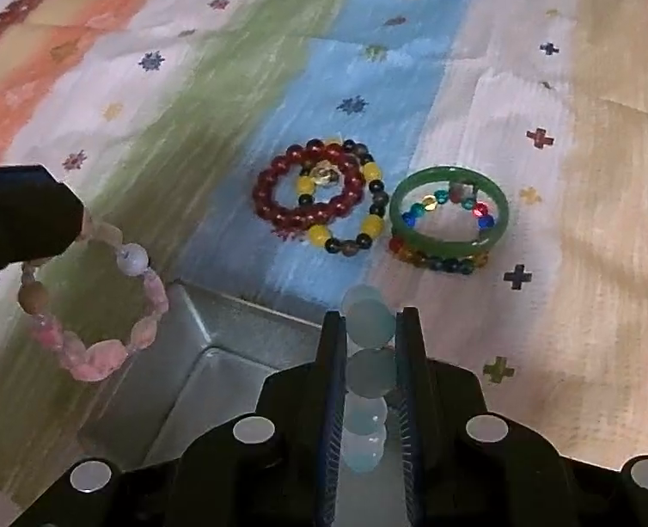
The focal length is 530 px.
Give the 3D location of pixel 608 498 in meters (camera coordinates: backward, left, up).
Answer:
(-0.066, -0.042, -0.037)

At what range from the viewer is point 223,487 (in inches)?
2.73

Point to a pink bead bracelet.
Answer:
(97, 313)

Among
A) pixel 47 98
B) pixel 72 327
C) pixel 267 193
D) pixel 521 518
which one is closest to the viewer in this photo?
pixel 521 518

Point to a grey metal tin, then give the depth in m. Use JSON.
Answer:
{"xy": [226, 373], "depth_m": 0.275}

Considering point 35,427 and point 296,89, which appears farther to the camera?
point 296,89

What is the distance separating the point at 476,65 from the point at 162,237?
0.268m

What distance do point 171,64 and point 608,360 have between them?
404 mm

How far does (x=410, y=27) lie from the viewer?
42.0 centimetres

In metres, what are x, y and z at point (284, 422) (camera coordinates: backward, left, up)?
(-0.086, 0.007, -0.027)

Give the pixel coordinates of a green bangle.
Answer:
(449, 205)

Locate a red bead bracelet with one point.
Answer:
(308, 184)

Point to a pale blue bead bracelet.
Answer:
(368, 382)

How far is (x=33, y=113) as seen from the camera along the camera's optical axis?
16.26 inches

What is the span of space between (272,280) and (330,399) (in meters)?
0.222

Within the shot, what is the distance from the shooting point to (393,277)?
0.302 meters

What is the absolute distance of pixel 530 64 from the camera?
37.9 cm

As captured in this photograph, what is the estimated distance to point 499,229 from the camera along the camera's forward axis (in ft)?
0.996

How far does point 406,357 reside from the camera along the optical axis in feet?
0.335

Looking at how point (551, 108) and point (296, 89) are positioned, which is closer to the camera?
point (551, 108)

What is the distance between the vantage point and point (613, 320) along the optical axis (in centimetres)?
26.5

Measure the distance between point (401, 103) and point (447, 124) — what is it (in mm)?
39
